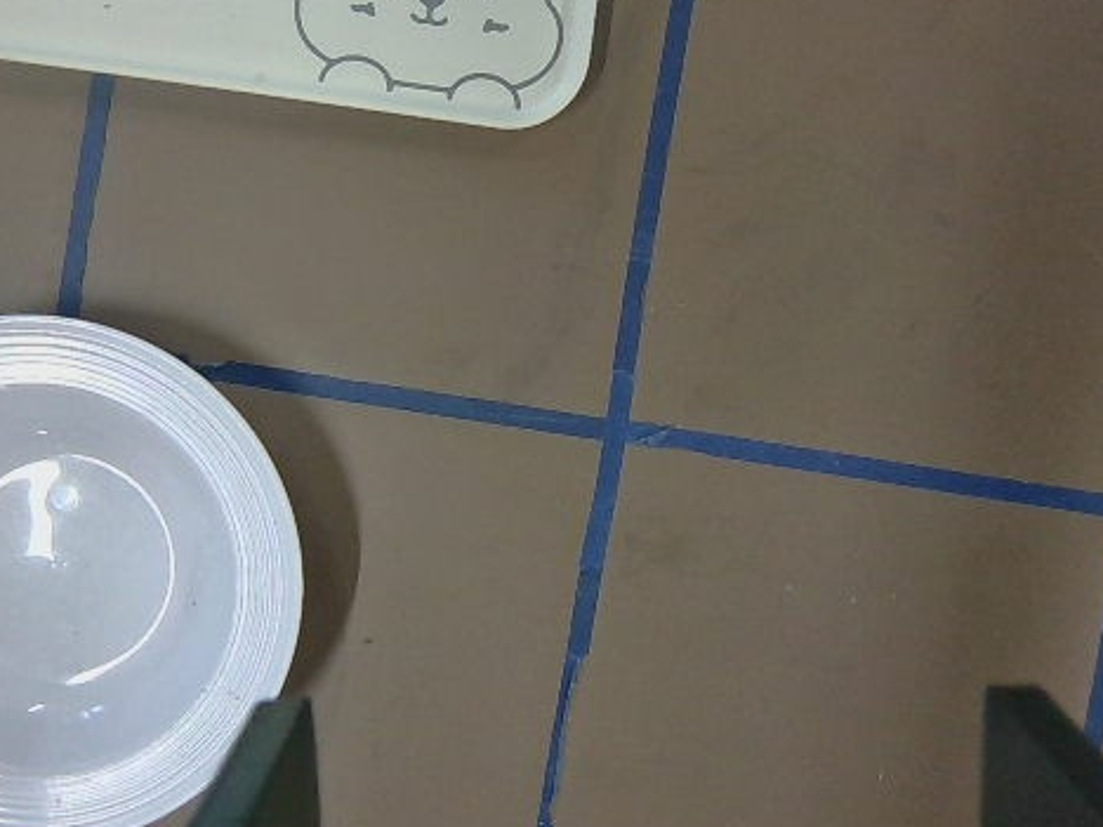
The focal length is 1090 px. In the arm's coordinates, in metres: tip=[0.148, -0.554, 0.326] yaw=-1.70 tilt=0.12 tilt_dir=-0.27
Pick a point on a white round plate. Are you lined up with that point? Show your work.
White round plate: pixel (50, 545)
Spot straight below the gripper: (579, 470)
Gap right in the image ~ -0.232 m
Gap up in the image ~ -0.029 m
Image right, in the arm's axes = (cos(yaw), sin(yaw)) = (cos(-1.70), sin(-1.70)) = (-0.129, -0.992)
Image up, in the arm's axes = (-sin(yaw), cos(yaw)) = (0.992, -0.129)
Move = gap right * image right + gap up * image up = -0.232 * (-0.129, -0.992) + (-0.029) * (0.992, -0.129) = (0.001, 0.234) m
New position = tip + move = (0.148, -0.554) + (0.001, 0.234) = (0.149, -0.320) m
Distance to move = sqrt(0.001**2 + 0.234**2) = 0.234 m
Lined up (within 0.02 m)? 0.234 >= 0.02, so no
